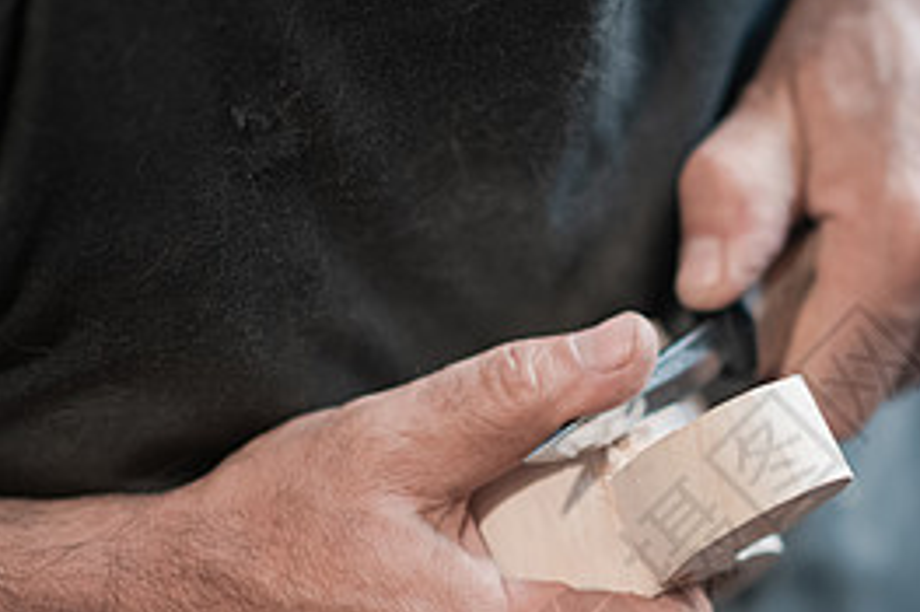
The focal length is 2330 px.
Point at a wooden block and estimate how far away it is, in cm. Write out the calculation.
Pixel: (669, 494)
Edges: (491, 550), (834, 445)
Apparent span = √((834 − 491)² + (550 − 445)²) = 359 px
Actual span ≈ 8.3 cm
Depth = focal length × actual span ÷ apparent span = 2330 × 8.3 ÷ 359 = 53.9 cm
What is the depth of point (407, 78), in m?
0.57
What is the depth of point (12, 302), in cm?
56.5
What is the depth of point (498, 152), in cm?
59.6
